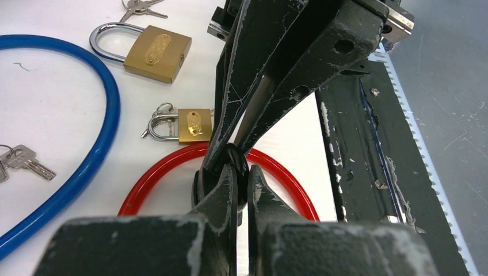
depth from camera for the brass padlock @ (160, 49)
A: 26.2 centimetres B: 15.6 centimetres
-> A
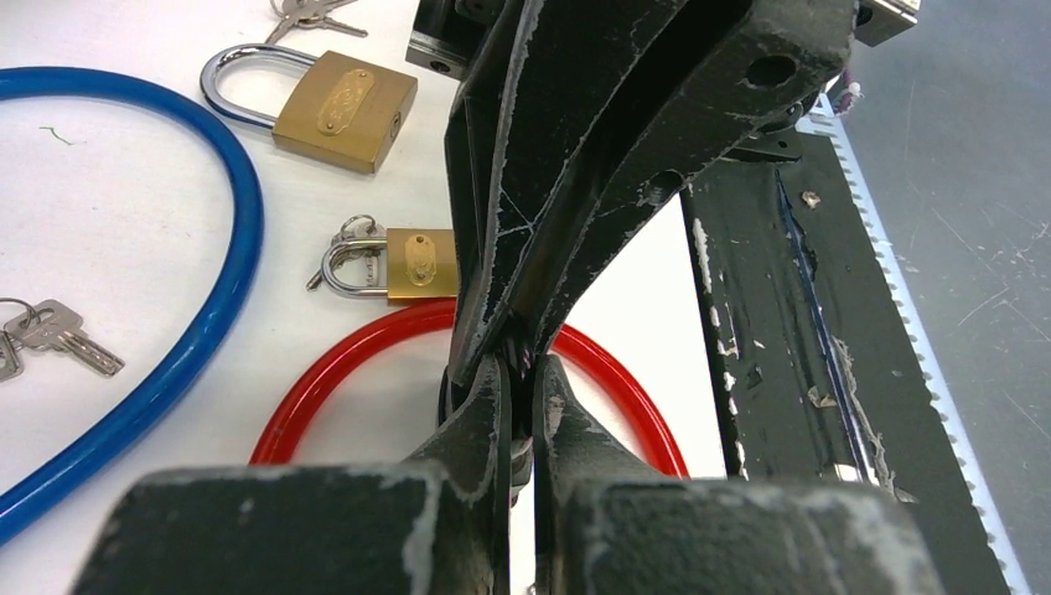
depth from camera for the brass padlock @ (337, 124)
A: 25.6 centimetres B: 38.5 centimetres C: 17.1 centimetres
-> A
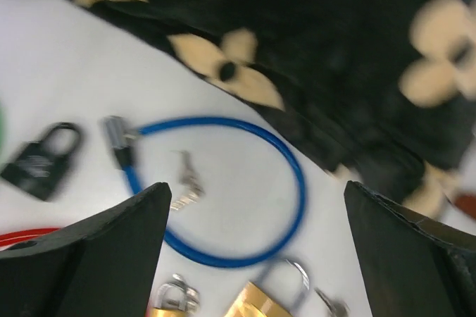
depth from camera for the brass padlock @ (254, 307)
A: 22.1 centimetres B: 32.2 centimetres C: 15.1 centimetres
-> B
